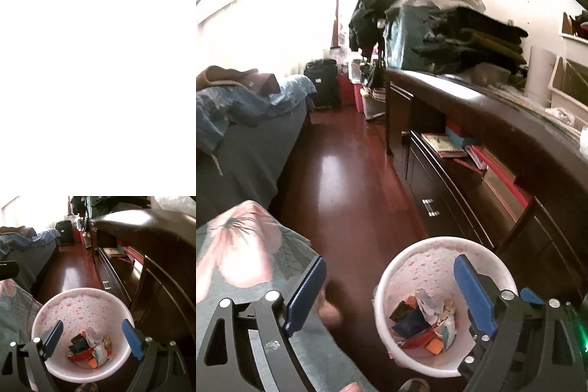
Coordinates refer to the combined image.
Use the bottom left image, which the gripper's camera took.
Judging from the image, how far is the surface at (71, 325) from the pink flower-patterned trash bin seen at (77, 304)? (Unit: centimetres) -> Approximately 10.5 centimetres.
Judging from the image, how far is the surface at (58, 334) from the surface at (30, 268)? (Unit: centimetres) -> Approximately 92.4 centimetres.
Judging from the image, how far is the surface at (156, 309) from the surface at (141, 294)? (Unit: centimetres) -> Approximately 6.4 centimetres.
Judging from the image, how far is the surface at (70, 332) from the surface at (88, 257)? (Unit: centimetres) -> Approximately 140.2 centimetres.
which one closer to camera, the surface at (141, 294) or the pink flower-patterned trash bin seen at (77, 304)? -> The surface at (141, 294) is closer.
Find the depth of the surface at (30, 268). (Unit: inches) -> Roughly 27.9 inches.
